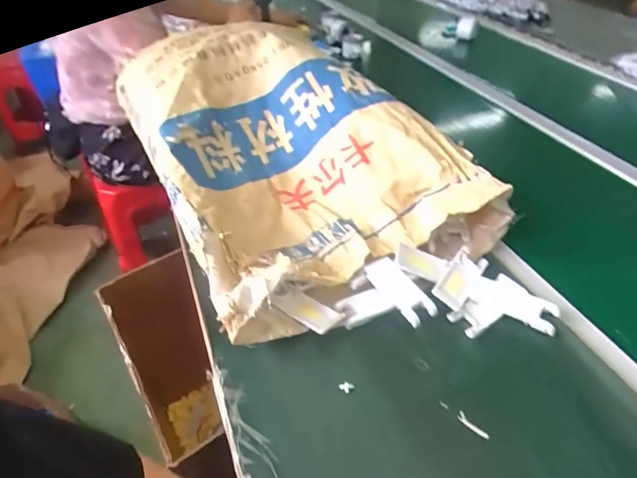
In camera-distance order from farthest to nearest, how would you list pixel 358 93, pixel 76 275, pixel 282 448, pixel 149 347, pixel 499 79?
pixel 76 275
pixel 499 79
pixel 149 347
pixel 358 93
pixel 282 448

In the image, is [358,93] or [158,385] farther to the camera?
[158,385]

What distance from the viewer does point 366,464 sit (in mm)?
420

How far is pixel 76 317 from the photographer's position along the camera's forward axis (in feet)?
5.274

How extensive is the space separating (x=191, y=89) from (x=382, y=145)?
34.9 cm

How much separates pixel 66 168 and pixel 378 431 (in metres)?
2.153

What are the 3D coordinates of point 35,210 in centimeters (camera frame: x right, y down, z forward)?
(-146.4, -14.6, 211.8)

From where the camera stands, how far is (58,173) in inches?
82.46

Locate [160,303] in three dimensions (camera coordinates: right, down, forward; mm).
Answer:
(-435, 178, 1126)

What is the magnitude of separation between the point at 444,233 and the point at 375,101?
23.3 centimetres

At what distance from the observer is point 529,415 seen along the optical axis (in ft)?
1.409

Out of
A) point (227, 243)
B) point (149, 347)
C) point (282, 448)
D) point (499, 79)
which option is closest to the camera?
point (282, 448)

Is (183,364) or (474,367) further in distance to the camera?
(183,364)

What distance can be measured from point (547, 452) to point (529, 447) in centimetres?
1.6

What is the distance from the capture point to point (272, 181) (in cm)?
67.1

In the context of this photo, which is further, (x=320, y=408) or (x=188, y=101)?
(x=188, y=101)

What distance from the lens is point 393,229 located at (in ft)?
1.901

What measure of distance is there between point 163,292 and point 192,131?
1.969 ft

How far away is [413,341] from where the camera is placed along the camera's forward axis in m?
0.491

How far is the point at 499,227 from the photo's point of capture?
0.596 meters

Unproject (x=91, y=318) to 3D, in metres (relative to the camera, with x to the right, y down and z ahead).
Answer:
(-0.873, 0.304, 1.573)

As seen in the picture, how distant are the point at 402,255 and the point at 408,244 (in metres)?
0.033

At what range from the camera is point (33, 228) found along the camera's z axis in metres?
1.990
